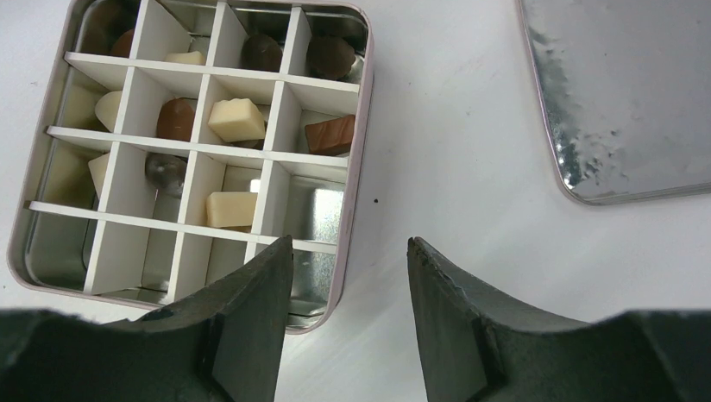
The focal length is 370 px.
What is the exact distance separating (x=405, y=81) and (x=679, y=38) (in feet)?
0.593

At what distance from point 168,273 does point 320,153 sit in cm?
12.9

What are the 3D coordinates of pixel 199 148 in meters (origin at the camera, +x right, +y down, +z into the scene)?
(-0.086, -0.029, 0.205)

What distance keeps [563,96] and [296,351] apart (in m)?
0.242

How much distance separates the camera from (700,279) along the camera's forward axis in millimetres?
229

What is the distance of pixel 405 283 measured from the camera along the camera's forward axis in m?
0.240

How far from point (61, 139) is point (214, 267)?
0.117m

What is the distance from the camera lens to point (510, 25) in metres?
0.257

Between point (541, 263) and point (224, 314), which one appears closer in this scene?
point (224, 314)

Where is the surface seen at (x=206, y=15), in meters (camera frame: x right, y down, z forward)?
(-0.095, -0.119, 0.236)

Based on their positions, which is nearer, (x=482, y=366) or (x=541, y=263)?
(x=482, y=366)

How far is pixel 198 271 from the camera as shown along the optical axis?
0.222m

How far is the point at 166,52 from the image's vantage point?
238mm

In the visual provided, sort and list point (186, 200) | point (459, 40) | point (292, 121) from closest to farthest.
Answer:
1. point (186, 200)
2. point (292, 121)
3. point (459, 40)

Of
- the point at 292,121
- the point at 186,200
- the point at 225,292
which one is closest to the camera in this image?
the point at 225,292

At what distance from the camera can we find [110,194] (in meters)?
0.205

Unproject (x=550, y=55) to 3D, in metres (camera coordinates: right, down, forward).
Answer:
(0.131, -0.098, 0.250)

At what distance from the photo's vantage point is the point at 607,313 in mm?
230

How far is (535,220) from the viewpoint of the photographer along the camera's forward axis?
24.0cm

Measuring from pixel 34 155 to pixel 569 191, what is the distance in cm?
31.9

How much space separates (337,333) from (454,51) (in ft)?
0.673

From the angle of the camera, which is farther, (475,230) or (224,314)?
(475,230)

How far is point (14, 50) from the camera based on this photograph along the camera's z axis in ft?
0.917
